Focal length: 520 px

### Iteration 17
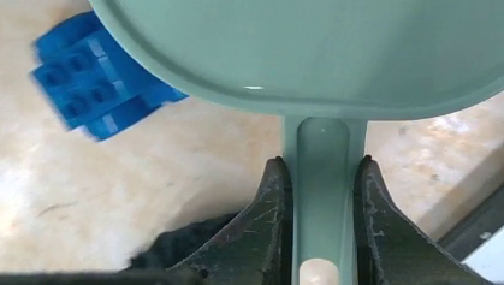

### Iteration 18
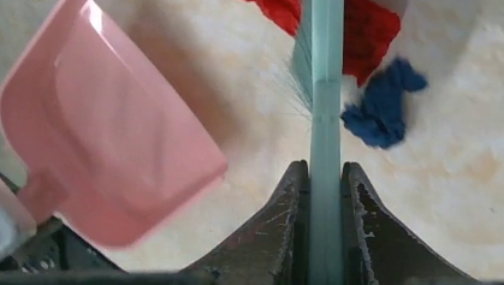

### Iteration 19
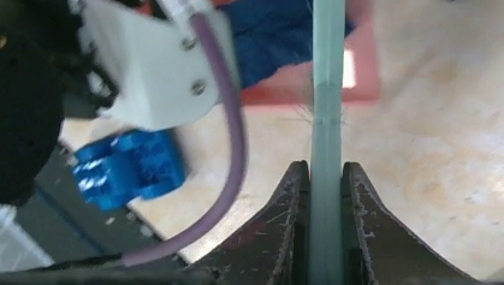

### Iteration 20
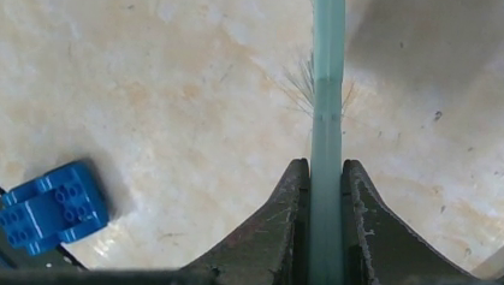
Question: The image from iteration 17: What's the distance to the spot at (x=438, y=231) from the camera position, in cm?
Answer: 26

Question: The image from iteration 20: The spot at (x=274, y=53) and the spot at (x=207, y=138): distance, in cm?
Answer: 8

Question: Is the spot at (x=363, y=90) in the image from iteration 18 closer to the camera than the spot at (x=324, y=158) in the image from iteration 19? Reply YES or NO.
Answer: NO.

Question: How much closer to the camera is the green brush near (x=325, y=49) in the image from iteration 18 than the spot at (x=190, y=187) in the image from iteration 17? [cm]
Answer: 17

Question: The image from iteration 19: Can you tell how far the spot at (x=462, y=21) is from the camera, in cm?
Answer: 30

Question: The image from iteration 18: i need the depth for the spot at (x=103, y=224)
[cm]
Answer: 39

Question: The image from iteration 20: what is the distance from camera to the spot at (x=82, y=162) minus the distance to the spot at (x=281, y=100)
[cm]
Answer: 11

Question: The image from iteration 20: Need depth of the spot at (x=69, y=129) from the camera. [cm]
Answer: 44

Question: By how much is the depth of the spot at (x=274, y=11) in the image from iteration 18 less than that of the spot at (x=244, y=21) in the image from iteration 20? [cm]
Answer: 6

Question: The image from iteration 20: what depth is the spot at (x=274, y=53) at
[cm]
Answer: 32

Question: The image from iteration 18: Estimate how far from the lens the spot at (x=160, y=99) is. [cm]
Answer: 34

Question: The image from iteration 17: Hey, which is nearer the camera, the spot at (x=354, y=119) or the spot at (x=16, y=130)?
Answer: spot at (x=354, y=119)

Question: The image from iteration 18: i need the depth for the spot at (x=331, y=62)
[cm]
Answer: 13

